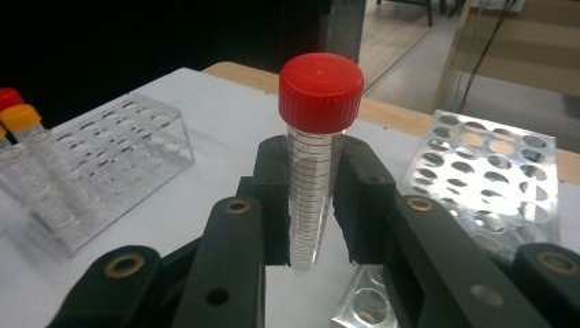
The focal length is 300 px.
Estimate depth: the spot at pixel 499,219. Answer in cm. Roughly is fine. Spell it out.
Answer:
Twenty centimetres
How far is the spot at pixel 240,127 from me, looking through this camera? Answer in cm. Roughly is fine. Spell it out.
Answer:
Forty-one centimetres
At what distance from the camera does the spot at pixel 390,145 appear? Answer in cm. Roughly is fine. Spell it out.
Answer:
Thirty-eight centimetres
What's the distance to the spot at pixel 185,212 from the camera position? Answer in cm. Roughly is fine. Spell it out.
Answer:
Thirty centimetres
